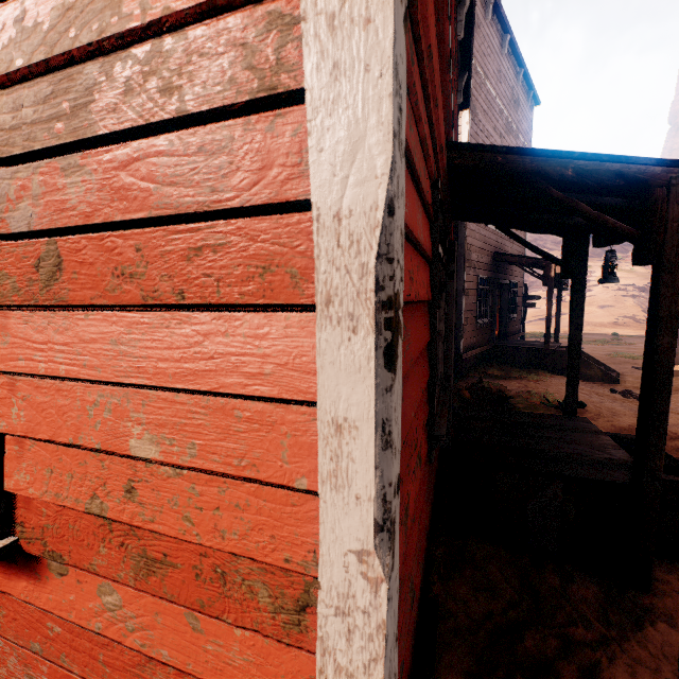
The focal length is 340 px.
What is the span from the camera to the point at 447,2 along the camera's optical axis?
2.47 m

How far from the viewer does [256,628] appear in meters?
0.88

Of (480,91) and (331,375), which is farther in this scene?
(480,91)

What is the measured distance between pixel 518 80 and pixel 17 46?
16.6 m

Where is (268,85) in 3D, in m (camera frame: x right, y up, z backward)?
(-0.15, 0.53, -0.70)

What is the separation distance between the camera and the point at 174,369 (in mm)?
876

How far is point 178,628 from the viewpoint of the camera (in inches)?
39.1

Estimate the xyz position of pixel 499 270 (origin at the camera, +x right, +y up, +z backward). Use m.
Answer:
(5.89, 2.56, -12.52)

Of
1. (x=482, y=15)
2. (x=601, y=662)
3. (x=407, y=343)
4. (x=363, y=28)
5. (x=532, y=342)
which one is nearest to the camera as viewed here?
(x=363, y=28)

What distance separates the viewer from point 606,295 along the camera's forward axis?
3612 cm

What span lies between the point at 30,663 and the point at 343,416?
5.56ft

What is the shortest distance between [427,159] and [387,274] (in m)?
1.14

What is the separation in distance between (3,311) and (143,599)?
102 centimetres

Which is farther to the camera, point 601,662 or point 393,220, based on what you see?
point 601,662

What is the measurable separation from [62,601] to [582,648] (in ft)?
11.3

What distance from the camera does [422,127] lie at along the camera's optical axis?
1268 mm

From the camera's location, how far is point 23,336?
1073mm

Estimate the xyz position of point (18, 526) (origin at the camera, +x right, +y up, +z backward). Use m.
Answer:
(-1.13, -0.66, -1.20)

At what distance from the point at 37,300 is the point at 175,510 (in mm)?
746

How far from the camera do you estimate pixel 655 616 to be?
2836 mm

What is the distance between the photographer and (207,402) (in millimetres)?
870

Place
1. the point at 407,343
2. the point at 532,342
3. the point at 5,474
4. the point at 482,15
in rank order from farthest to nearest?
the point at 532,342 → the point at 482,15 → the point at 5,474 → the point at 407,343

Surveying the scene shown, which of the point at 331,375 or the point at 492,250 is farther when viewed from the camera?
the point at 492,250
